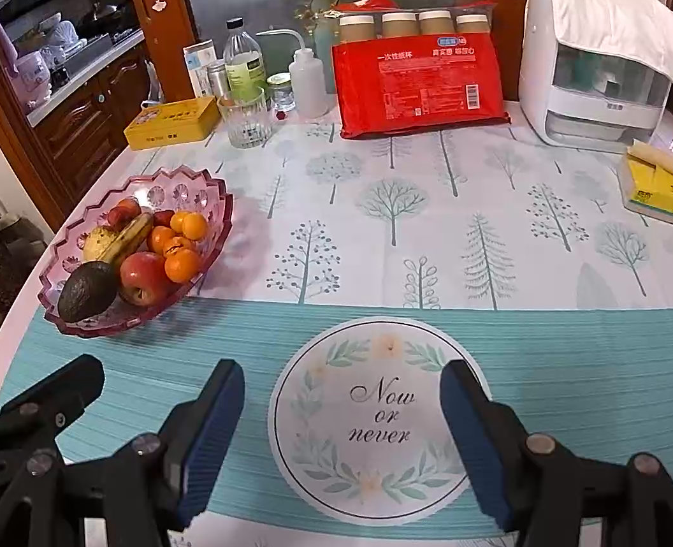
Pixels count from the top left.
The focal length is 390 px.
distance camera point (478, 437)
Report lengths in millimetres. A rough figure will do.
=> Approximately 83 millimetres.
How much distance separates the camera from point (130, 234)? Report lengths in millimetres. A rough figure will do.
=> 420 millimetres or so.
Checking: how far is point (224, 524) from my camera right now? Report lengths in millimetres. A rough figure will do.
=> The depth is 280 millimetres.
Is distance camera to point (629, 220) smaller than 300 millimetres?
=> No
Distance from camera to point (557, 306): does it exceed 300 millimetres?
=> Yes
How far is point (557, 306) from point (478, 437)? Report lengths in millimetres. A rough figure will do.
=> Estimated: 366 millimetres.
